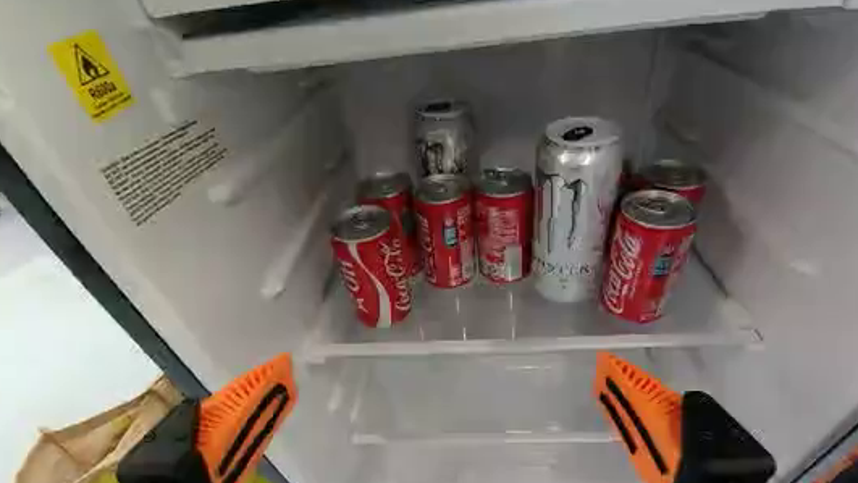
Operator: Starting at the small red can at pixel (445, 196) in the picture, which direction, left or right, leads horizontally to the silver can at pixel (580, 147)?
A: right B: left
Robot: A
Operator: Suppose someone mistakenly exchanged the positions of the silver can at pixel (580, 147) and the small red can at pixel (445, 196). Would the silver can at pixel (580, 147) end up on the right or left of the small red can at pixel (445, 196) from this camera's view?
A: right B: left
Robot: B
